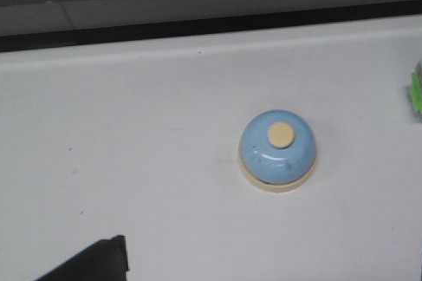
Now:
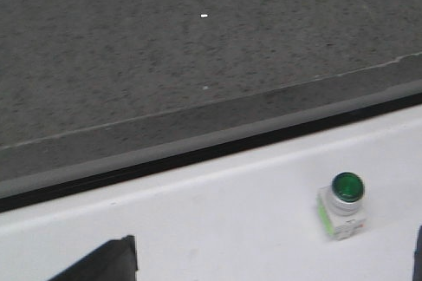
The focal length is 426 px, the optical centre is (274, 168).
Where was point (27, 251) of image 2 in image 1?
[115, 81]
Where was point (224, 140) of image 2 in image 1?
[320, 4]
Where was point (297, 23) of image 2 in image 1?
out of view
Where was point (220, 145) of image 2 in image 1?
[313, 11]
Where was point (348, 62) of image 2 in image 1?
out of view
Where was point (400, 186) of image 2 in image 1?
out of view
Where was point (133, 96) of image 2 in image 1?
out of view
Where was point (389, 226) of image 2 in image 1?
out of view
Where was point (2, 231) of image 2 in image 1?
[92, 58]
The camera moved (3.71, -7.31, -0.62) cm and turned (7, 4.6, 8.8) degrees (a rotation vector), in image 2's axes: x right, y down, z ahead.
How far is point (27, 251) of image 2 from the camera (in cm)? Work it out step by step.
Match in image 1: (115, 81)
Lens distortion: small
Corrected for the turn = (115, 81) rotated by (-7, -4.6, -8.8) degrees = (70, 160)
Disparity in y = 160 - 251 = -91 px
Pixels from centre = 160 - 168 = -8 px
Depth = (focal length * move down - pixels from centre * move ahead) / disparity = (426 * (-7.31) - (-8) * (-0.62)) / (-91) = (-3114.06 - 4.96) / (-91) = -3119.02 / (-91) = 34.3 cm
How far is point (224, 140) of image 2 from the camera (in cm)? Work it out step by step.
Match in image 1: (320, 4)
Lens distortion: small
Corrected for the turn = (320, 4) rotated by (-7, -4.6, -8.8) degrees = (264, 59)
Disparity in y = 59 - 140 = -81 px
Pixels from centre = 59 - 168 = -109 px
Depth = (focal length * move down - pixels from centre * move ahead) / disparity = (426 * (-7.31) - (-109) * (-0.62)) / (-81) = (-3114.06 - 67.58) / (-81) = -3181.64 / (-81) = 39.3 cm
